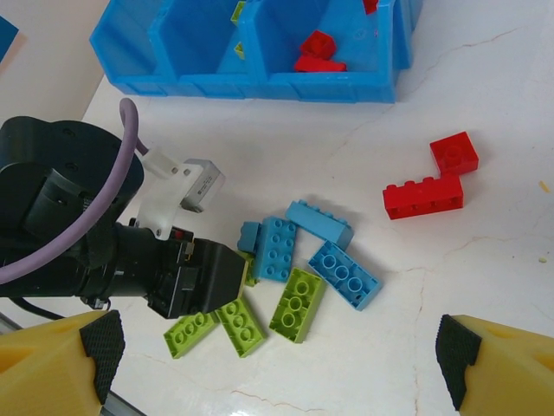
Q: Which side edge of the image does the blue brick at <331, 263> fail to be nearer to than the red lego at <431, 195>, left or right?
A: Right
Q: If the photo were rotated 90 degrees clockwise, which would be further right: the red lego at <431, 195> or the blue brick at <331, 263>?
A: The red lego
Q: With the camera turned upside down around its lens axis, which side of the red lego at <431, 195> would the blue brick at <331, 263> be on, right or left?
A: Right
